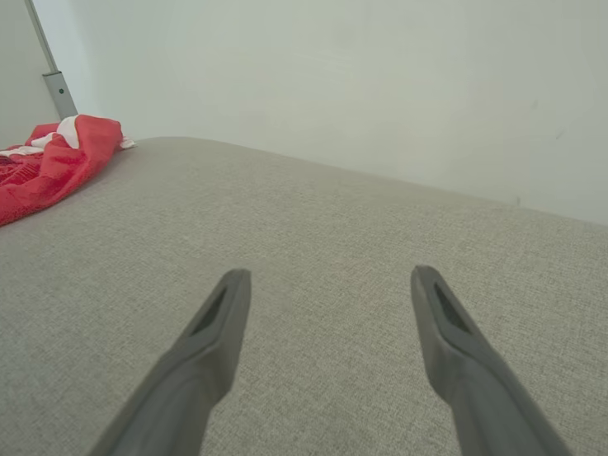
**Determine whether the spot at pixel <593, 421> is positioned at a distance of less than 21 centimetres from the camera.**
Yes

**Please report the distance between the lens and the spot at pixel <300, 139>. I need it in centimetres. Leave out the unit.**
72.7

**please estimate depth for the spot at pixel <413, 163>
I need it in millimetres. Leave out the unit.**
599

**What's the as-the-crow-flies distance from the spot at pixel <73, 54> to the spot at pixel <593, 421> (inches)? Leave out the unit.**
47.9

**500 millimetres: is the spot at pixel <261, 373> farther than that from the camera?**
No

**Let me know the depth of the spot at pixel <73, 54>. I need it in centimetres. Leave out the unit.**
102.9

